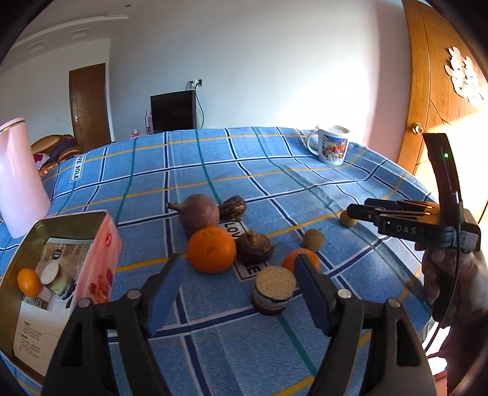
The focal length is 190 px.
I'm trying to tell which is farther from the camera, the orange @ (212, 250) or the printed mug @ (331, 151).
the printed mug

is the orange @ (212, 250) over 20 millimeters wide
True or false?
true

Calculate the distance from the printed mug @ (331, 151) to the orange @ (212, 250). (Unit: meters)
0.418 meters

